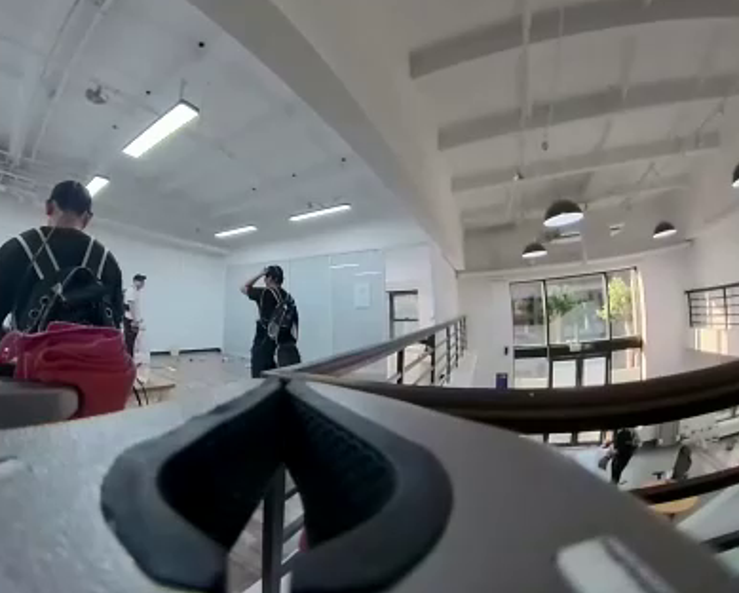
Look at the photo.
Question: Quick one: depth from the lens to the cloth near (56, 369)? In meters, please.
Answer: Estimated at 0.106m.

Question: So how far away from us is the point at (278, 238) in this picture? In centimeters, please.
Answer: It's about 610.8cm away.

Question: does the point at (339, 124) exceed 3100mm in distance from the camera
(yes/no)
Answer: no

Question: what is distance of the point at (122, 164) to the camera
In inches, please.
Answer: Maybe 127.9in.

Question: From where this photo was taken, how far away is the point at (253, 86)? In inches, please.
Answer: Somewhere near 96.3in.

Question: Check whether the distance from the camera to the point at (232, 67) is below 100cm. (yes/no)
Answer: no

